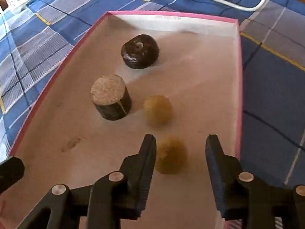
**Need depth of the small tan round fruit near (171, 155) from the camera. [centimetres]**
Approximately 12.8 centimetres.

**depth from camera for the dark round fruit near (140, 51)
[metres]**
The camera is 0.197 metres from the dark round fruit near (140, 51).

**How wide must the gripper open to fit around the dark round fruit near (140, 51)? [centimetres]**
My estimate is 4.2 centimetres.

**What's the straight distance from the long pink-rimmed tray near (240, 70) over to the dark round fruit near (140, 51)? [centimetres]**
It's about 10.3 centimetres.

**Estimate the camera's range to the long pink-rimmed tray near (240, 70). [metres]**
It's 0.169 metres away.

